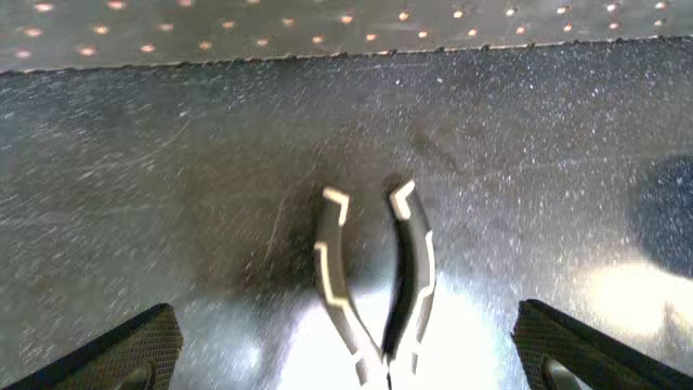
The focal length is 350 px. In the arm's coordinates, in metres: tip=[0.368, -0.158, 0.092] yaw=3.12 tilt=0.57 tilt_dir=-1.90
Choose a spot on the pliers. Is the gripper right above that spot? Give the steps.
Pliers: at (386, 366)
Spot straight below the gripper: (321, 284)
Offset right in the image ≈ 0.032 m
Offset up in the image ≈ -0.040 m
Image right, in the arm's axes = (cos(yaw), sin(yaw)) = (cos(3.12), sin(3.12)) = (-1.000, 0.022)
Image up, in the arm's axes = (-sin(yaw), cos(yaw)) = (-0.022, -1.000)
Move = offset right × image right + offset up × image up = 0.032 × (-1.000, 0.022) + (-0.040) × (-0.022, -1.000) = (-0.031, 0.041) m
Goal = tip + move = (0.368, -0.158) + (-0.031, 0.041) = (0.337, -0.117) m
Distance to move = √((-0.031)² + 0.041²) = 0.051 m
Lined up (within 0.02 m)? 0.051 ≥ 0.02, so no
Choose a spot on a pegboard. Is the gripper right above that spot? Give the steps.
Pegboard: at (59, 33)
Spot straight below the gripper: (321, 284)
Offset right in the image ≈ -0.113 m
Offset up in the image ≈ 0.105 m
Image right, in the arm's axes = (cos(yaw), sin(yaw)) = (cos(3.12), sin(3.12)) = (-1.000, 0.022)
Image up, in the arm's axes = (-sin(yaw), cos(yaw)) = (-0.022, -1.000)
Move = offset right × image right + offset up × image up = -0.113 × (-1.000, 0.022) + 0.105 × (-0.022, -1.000) = (0.111, -0.107) m
Goal = tip + move = (0.368, -0.158) + (0.111, -0.107) = (0.479, -0.265) m
Distance to move = √(0.111² + (-0.107)²) = 0.154 m
Lined up (within 0.02 m)? 0.154 ≥ 0.02, so no
